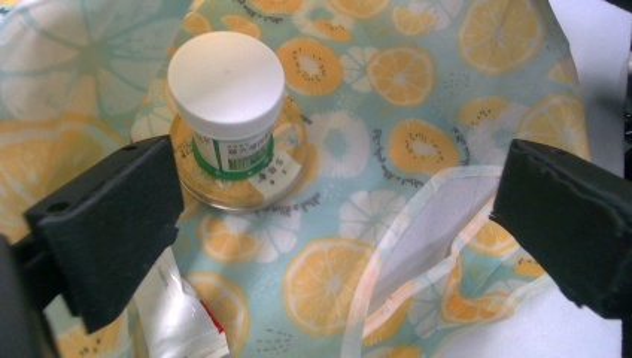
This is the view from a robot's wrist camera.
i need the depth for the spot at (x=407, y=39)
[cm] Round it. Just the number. 24
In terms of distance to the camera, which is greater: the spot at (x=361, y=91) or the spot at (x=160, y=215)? spot at (x=361, y=91)
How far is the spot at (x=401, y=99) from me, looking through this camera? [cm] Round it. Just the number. 23
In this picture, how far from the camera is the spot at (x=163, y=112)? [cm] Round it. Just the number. 19
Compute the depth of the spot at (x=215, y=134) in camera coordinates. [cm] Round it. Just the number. 12
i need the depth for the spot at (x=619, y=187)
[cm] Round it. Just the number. 6
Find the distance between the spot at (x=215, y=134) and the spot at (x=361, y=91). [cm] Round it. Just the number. 13
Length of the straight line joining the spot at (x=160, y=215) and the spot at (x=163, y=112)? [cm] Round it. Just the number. 13
